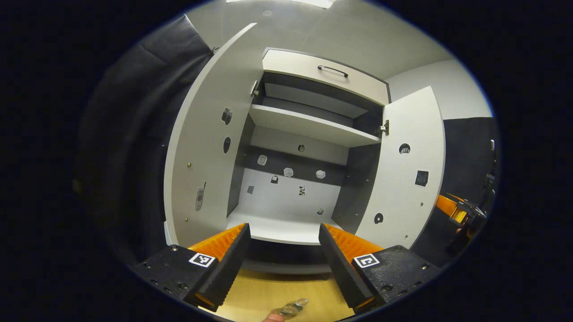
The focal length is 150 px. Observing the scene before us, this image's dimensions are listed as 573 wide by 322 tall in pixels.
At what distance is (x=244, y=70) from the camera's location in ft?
0.788

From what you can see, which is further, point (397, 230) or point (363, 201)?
point (363, 201)

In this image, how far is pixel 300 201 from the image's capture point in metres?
0.656

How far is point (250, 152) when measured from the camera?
0.642 metres

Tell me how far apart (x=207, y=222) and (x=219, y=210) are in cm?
7.1

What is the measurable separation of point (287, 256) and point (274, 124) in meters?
0.637

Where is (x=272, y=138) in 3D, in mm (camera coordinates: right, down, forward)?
(-60, -131, 647)

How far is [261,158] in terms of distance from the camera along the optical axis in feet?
2.117

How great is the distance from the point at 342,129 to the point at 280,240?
457 mm

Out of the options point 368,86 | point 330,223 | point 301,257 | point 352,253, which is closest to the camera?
point 352,253

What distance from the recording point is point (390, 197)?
312 mm

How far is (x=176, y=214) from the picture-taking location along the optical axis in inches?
5.38

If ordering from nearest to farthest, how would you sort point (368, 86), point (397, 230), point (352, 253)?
point (352, 253)
point (397, 230)
point (368, 86)

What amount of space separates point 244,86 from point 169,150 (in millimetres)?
247

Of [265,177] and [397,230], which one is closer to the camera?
[397,230]

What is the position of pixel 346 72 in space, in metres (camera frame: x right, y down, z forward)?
(0.224, -0.382, 0.390)

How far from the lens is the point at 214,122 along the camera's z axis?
208 millimetres

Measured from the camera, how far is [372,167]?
45.3 cm

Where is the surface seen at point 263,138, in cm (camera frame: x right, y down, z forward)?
(-10.4, -13.1, 64.4)

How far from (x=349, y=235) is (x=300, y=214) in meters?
0.588

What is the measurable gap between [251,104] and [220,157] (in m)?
0.236

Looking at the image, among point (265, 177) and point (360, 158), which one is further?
point (265, 177)

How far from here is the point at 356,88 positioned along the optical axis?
0.395 metres
